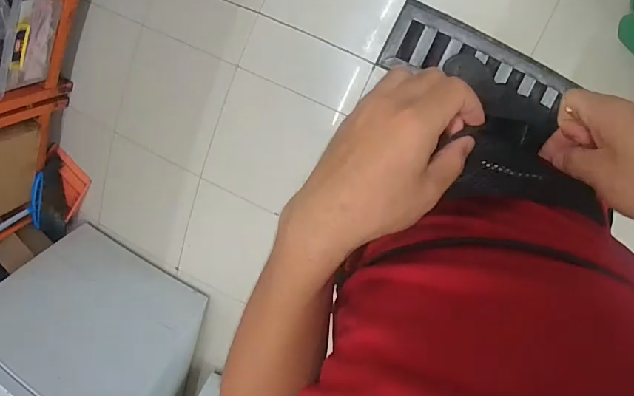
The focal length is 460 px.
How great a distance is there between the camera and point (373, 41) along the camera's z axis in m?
1.271

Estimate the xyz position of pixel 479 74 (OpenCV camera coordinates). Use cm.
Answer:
(45.0, -35.1, 119.2)

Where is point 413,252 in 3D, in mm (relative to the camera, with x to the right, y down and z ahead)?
(69, 39, 321)

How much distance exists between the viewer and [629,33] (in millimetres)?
1019

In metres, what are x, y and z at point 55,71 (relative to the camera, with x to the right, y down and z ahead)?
(-0.970, -0.426, 1.395)

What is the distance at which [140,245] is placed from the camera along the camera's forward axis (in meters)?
1.674

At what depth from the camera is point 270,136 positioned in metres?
1.440

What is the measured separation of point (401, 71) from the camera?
1.038ft

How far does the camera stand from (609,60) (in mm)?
1098

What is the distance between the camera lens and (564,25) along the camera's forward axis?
3.682ft

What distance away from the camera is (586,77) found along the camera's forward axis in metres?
1.136

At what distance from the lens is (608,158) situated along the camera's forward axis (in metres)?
0.245
